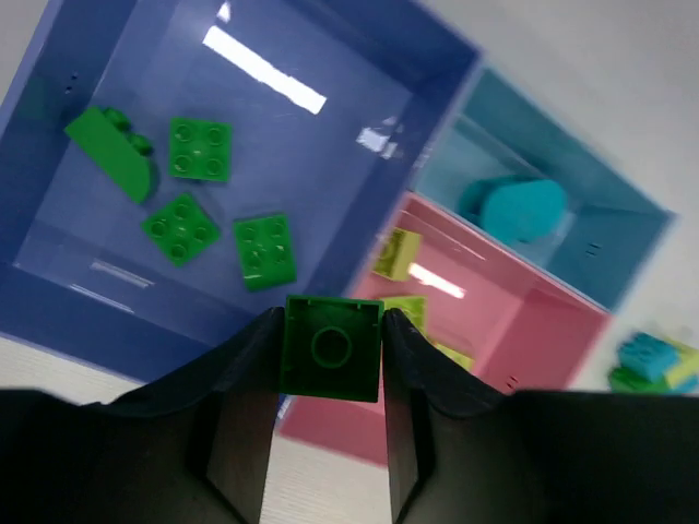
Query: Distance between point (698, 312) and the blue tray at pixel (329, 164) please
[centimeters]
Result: 38.0 centimeters.
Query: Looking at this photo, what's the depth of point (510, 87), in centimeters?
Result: 22.1 centimeters.
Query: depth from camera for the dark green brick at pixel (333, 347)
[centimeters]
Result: 13.6 centimeters.
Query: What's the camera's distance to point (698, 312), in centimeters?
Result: 39.6 centimeters.
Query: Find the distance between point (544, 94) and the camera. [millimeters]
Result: 302 millimeters.
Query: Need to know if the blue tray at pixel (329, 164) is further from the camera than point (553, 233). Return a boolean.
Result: False
